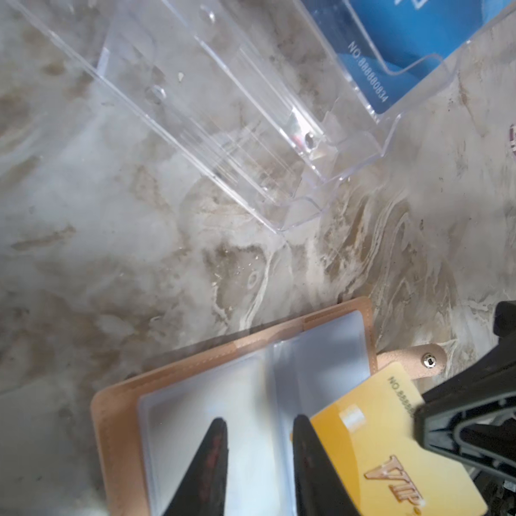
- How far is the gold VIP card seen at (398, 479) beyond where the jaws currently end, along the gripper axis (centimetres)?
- 1.3 centimetres
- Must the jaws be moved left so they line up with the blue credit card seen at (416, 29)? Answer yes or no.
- No
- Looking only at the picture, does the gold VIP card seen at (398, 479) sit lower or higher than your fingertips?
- Lower
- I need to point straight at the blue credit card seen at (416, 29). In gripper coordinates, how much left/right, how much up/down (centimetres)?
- 6.0 centimetres right / 11.5 centimetres up
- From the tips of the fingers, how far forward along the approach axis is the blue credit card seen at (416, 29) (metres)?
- 0.073 metres
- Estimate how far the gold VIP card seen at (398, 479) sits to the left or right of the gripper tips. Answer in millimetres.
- 61 millimetres right
